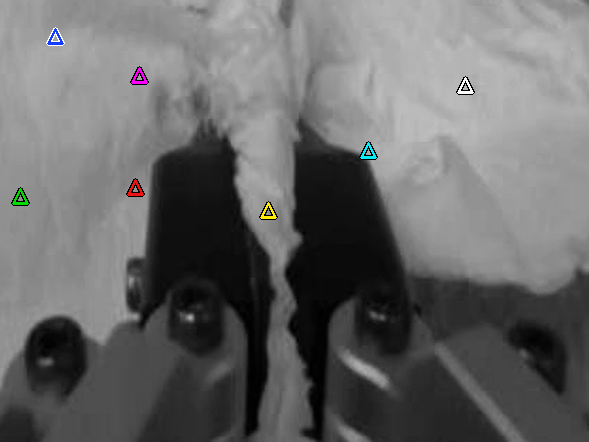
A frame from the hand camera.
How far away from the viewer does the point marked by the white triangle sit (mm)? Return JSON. {"result_mm": 143}
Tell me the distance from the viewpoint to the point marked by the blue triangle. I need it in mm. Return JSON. {"result_mm": 139}
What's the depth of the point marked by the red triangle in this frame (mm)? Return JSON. {"result_mm": 135}
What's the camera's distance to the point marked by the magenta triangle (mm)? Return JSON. {"result_mm": 137}
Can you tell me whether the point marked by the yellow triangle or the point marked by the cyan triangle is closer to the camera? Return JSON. {"result": "point marked by the yellow triangle"}
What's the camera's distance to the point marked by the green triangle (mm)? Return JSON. {"result_mm": 132}
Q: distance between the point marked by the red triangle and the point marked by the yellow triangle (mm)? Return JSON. {"result_mm": 35}
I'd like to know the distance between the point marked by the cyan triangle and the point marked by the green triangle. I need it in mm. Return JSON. {"result_mm": 70}
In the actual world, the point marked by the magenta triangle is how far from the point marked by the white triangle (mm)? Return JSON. {"result_mm": 65}
